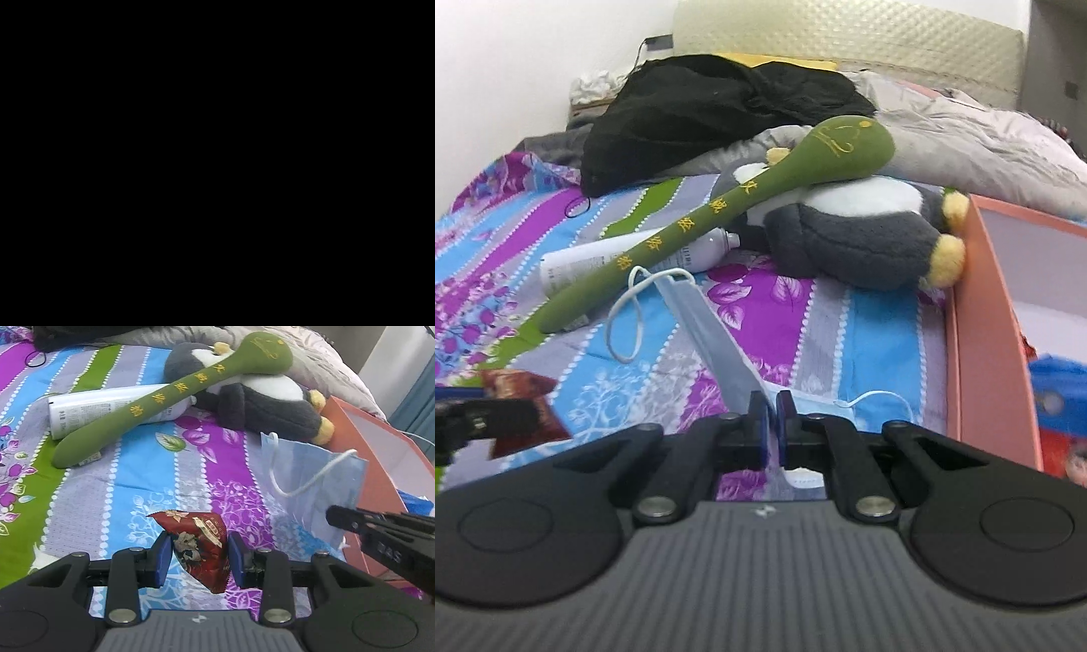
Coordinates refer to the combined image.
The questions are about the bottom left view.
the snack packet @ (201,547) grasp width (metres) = 0.03
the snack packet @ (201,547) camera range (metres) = 0.14
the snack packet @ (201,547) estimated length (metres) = 0.05
